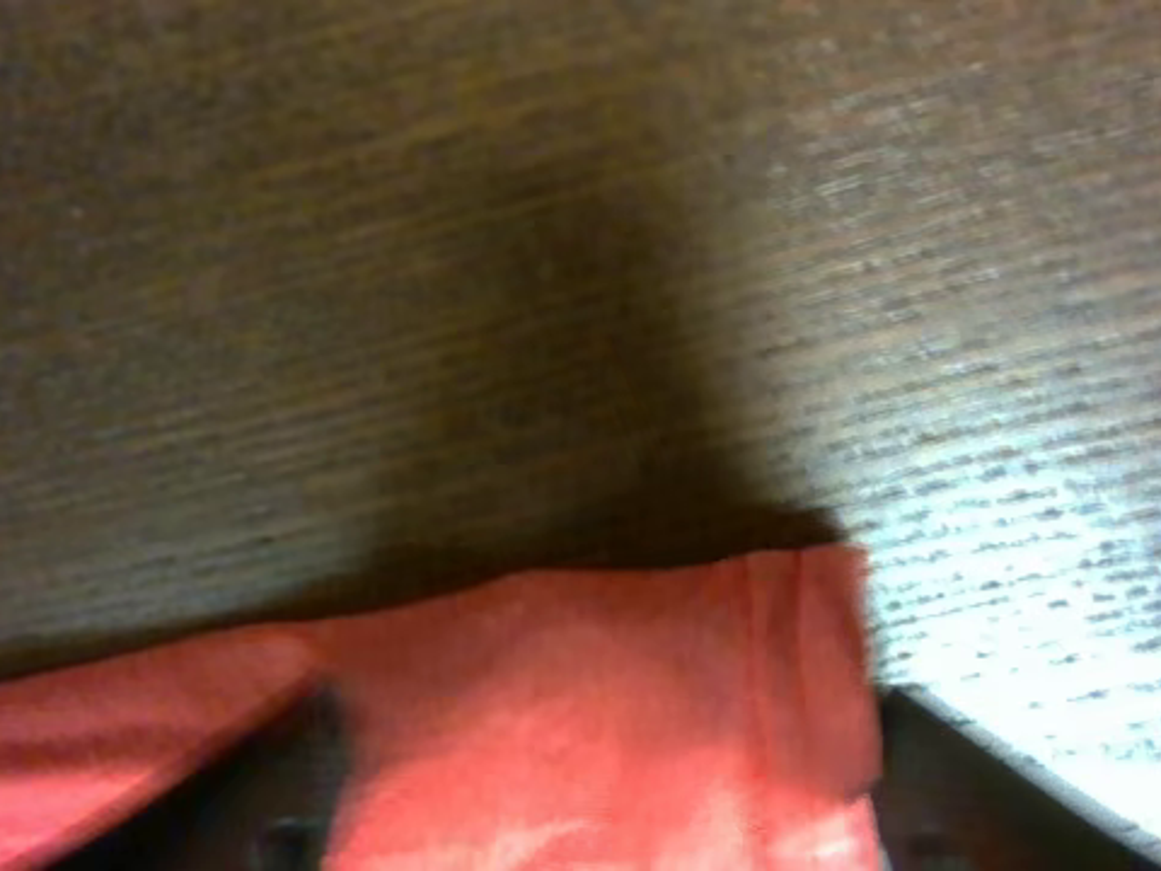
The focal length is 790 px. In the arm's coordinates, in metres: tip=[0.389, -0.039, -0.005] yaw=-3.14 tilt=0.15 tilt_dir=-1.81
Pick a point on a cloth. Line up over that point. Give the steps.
Cloth: pixel (608, 717)
Spot straight below the gripper: (603, 720)
Error right in the picture ≈ 0.000 m
Error up in the picture ≈ 0.003 m
Picture right, in the arm's axes = (cos(yaw), sin(yaw)) = (cos(-3.14), sin(-3.14)) = (-1.000, -0.002)
Picture up, in the arm's axes = (-sin(yaw), cos(yaw)) = (0.002, -1.000)
Move = error right × picture right + error up × picture up = 0.000 × (-1.000, -0.002) + 0.003 × (0.002, -1.000) = (0.000, -0.003) m
Target = tip + move = (0.389, -0.039) + (0.000, -0.003) = (0.389, -0.042) m
Distance to move = √(0.000² + (-0.003)²) = 0.003 m
Lined up before moving (within 0.02 m)? 0.003 < 0.02, so yes
